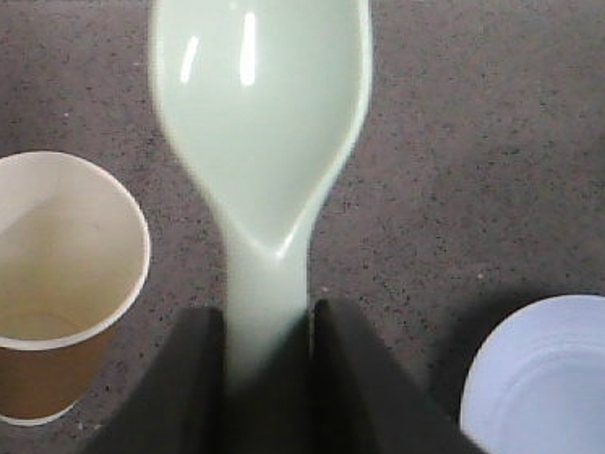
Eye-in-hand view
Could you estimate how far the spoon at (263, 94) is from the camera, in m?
0.129 meters
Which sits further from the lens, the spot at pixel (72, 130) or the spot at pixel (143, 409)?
the spot at pixel (72, 130)
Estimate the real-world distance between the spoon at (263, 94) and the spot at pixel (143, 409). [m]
0.059 meters
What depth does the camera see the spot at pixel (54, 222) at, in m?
0.366 meters
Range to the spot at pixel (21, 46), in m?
0.529 meters
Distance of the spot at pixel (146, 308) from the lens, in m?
0.456 meters
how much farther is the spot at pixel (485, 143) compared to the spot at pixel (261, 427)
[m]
0.494 meters
